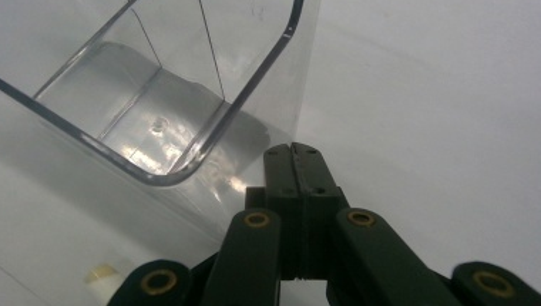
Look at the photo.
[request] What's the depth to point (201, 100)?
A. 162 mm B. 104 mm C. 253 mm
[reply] A
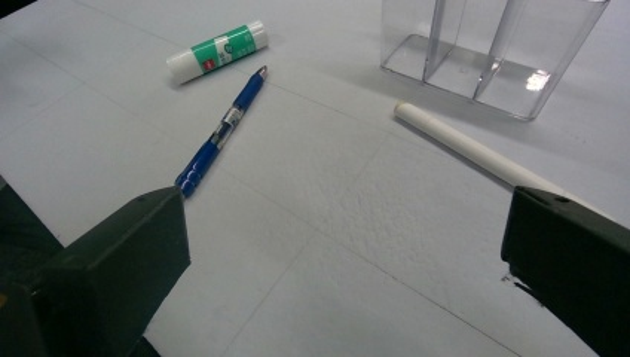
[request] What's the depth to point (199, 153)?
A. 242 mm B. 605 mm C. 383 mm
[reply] A
